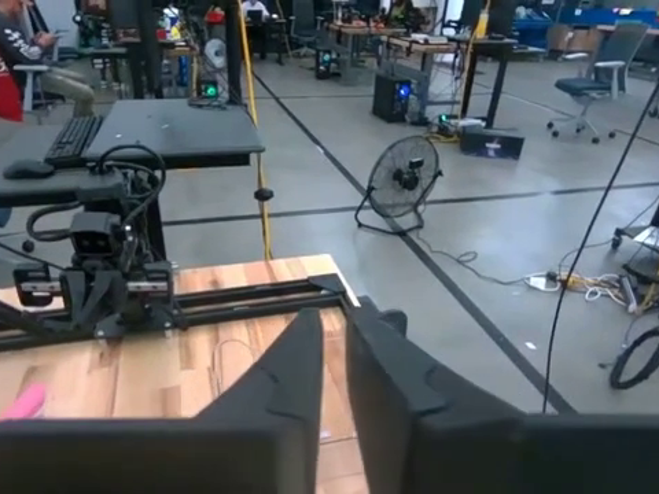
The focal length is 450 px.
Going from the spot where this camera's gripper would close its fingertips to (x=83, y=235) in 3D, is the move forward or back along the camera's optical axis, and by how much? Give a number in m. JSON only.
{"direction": "forward", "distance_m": 0.395}

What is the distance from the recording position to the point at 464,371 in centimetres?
188.3

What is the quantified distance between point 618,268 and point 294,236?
1.878m

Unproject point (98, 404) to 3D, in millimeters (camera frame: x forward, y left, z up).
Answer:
(603, 328, -223)

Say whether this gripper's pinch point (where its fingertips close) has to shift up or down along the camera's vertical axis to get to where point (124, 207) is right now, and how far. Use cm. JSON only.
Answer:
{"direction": "up", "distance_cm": 7.1}

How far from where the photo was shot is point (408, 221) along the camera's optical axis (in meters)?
3.029

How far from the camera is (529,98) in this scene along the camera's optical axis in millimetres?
5969

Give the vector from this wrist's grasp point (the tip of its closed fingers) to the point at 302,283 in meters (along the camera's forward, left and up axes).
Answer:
(0.754, 0.056, -0.051)

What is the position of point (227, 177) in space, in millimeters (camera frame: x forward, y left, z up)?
(3501, 820, 552)

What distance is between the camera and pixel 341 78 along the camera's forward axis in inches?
266.47

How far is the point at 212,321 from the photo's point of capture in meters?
0.769

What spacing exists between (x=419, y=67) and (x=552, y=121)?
5.247 feet

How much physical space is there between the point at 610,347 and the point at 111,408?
2150mm

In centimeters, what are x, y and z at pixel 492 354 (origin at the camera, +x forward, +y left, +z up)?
(198.3, -70.1, -46.8)

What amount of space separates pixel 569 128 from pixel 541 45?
2.038 meters

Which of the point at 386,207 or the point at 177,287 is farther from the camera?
the point at 386,207

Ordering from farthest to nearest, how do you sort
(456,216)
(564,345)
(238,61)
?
(456,216), (564,345), (238,61)

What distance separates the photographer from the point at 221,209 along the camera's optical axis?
3.011 metres

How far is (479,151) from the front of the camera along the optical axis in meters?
4.246

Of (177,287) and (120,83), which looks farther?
(120,83)

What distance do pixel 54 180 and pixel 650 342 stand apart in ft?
7.750

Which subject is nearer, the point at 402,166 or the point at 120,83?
the point at 402,166

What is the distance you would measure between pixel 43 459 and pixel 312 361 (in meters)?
0.047

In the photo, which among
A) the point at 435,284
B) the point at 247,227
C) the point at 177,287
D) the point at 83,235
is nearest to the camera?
the point at 83,235

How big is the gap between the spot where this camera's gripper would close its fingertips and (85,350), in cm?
71.7

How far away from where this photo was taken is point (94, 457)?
0.033m

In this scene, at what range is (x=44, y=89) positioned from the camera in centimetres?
354.8
